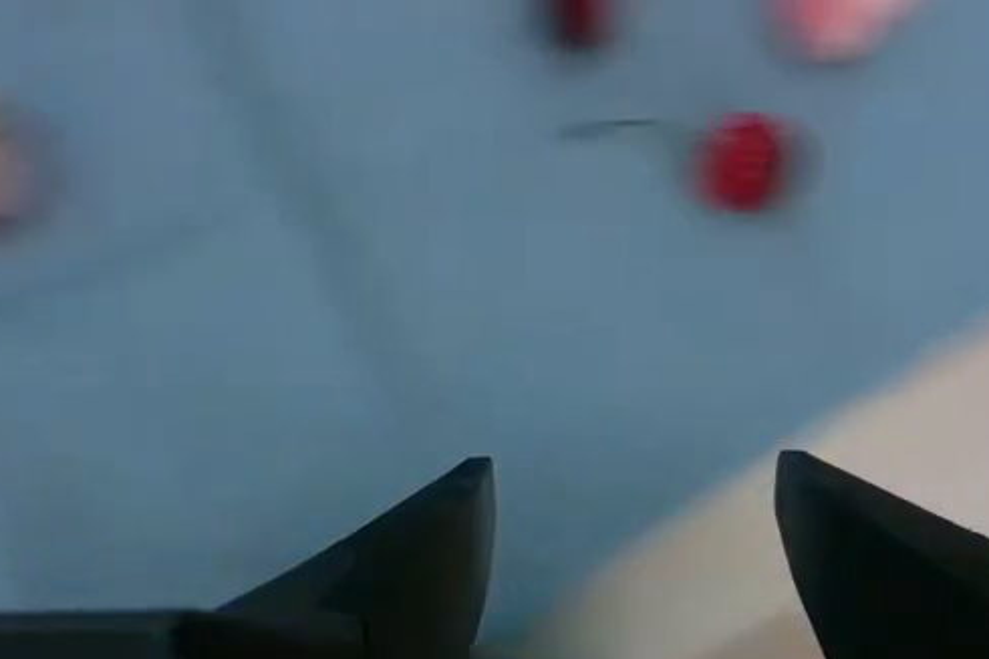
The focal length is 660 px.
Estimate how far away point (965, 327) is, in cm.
18.0
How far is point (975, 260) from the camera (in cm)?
17.9
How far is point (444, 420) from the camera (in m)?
0.165
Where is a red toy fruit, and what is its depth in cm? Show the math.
Location: (748, 144)
Edge pixels: (745, 113), (745, 210)
Apparent span = 210 - 113 = 97 px
Real span ~ 2.6 cm
Distance = focal length * real span / apparent span = 660 * 2.6 / 97 = 17.7 cm
